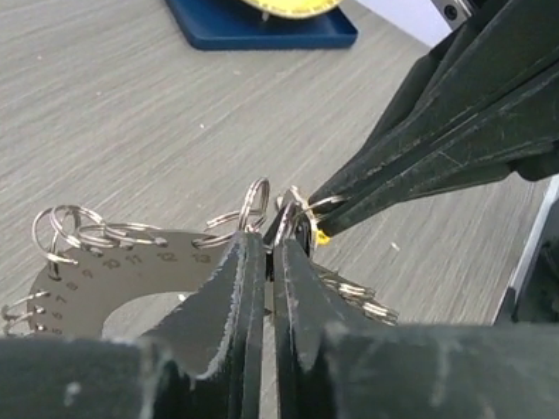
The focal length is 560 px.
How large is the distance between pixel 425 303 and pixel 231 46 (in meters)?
0.319

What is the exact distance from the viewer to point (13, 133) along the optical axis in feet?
1.349

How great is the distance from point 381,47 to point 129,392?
0.690 meters

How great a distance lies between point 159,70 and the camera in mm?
512

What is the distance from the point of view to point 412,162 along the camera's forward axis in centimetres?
15.4

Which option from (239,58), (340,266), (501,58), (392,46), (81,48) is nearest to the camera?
(501,58)

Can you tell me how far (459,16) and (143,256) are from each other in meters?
0.136

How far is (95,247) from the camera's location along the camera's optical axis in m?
0.171

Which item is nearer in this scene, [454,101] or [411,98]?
[454,101]

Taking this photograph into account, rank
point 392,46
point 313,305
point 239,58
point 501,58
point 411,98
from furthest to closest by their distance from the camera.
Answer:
point 392,46 → point 239,58 → point 411,98 → point 501,58 → point 313,305

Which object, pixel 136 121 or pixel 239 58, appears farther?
pixel 239 58

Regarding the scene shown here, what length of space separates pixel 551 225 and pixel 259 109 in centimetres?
30.0

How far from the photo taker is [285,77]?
1.869ft

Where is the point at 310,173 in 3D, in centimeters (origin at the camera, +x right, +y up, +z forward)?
(2.7, 3.2, 48.5)

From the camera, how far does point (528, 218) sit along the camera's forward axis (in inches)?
21.35

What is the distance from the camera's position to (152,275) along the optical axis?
176mm

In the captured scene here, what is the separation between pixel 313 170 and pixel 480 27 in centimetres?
31.9

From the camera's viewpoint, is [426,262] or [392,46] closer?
[426,262]

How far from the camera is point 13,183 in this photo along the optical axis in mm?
383

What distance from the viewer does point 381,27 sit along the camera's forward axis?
712 millimetres

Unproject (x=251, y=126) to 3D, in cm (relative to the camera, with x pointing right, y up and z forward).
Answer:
(-2.6, 7.5, 50.1)

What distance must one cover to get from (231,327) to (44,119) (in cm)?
39.5

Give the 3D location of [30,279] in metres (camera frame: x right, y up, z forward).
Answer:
(-0.153, -0.043, 0.342)
